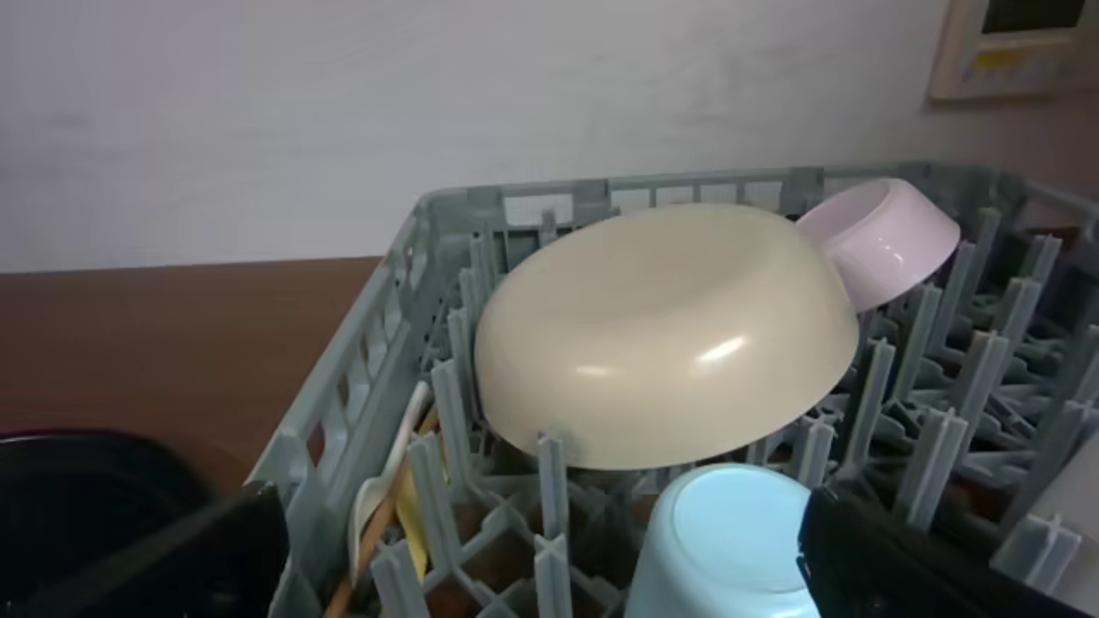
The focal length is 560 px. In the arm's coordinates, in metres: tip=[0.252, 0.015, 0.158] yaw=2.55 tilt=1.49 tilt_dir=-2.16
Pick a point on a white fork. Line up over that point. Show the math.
White fork: at (366, 510)
Where the gripper would land: below the image
Gap right in the image ~ -0.099 m
Gap up in the image ~ 0.125 m
Image right, in the arm's axes = (cos(yaw), sin(yaw)) = (cos(2.55), sin(2.55)) = (-0.830, 0.558)
Image up, in the arm's axes = (-sin(yaw), cos(yaw)) = (-0.558, -0.830)
Move = gap right * image right + gap up * image up = -0.099 * (-0.830, 0.558) + 0.125 * (-0.558, -0.830) = (0.012, -0.159) m
Goal = tip + move = (0.252, 0.015) + (0.012, -0.159) = (0.264, -0.144) m
Length of the move = sqrt(0.012**2 + (-0.159)**2) = 0.159 m
Lined up before the move (within 0.02 m)? 0.159 >= 0.02, so no
